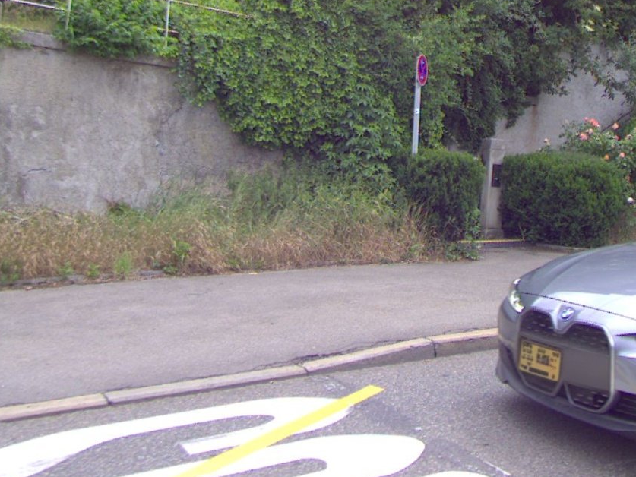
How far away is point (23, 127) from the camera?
919cm

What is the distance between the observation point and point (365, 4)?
11.4 metres

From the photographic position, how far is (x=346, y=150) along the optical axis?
1075 cm

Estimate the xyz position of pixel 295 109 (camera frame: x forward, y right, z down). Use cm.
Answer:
(1072, -32, -180)

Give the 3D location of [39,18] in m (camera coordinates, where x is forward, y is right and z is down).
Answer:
(10.40, -3.90, -2.97)

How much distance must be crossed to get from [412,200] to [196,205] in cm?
300

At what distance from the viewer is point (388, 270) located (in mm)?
8843

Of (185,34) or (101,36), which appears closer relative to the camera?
(101,36)

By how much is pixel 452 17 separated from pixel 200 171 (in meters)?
4.67

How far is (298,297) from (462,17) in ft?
20.6

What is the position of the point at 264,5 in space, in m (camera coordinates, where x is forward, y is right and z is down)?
(10.72, -0.78, -3.27)

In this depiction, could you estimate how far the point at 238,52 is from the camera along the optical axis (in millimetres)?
10448

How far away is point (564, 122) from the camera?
1536cm

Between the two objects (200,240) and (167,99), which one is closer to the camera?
(200,240)

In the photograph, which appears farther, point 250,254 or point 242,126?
point 242,126

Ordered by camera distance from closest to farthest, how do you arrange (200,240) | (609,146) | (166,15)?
(200,240)
(166,15)
(609,146)

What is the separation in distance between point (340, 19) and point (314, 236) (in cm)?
365

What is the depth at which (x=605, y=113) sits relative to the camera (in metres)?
16.0

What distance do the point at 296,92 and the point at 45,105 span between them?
342 cm

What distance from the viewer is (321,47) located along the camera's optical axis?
11.0m

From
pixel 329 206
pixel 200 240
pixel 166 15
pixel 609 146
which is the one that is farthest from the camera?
pixel 609 146

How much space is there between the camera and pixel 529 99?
48.7 ft

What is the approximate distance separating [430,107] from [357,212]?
8.42 ft
